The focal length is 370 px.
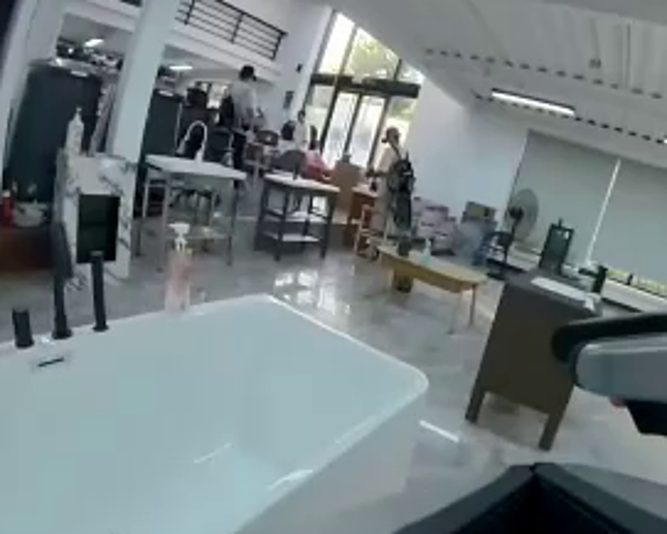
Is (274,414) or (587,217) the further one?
(587,217)

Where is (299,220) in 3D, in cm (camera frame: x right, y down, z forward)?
(-38.8, -51.6, 444.9)

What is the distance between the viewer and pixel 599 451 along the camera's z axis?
149.2cm

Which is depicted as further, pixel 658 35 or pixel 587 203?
pixel 587 203

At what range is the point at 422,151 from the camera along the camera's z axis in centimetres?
563.0

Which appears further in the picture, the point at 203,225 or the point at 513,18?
the point at 203,225

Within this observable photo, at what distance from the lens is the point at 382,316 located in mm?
3074

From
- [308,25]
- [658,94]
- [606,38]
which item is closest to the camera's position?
[606,38]

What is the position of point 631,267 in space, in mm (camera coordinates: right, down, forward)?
(3871, -51, 3874)

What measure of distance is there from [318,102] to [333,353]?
5.814 metres

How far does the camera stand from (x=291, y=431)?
1.303 m

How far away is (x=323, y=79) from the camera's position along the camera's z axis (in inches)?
242.20

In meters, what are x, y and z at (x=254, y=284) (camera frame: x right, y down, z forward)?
(-0.646, 0.137, 3.317)

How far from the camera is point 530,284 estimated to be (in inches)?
63.88

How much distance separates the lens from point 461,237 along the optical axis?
5361 mm

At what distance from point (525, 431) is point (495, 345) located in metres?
0.552

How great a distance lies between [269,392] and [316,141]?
5454 millimetres

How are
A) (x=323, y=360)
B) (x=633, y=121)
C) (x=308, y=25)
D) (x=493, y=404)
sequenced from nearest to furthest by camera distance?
(x=323, y=360)
(x=493, y=404)
(x=633, y=121)
(x=308, y=25)

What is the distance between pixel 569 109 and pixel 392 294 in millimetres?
3281

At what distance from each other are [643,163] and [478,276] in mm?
3166

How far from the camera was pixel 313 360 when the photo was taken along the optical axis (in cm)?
124.7

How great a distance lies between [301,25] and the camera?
250.38 inches

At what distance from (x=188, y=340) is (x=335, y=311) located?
194.2 cm
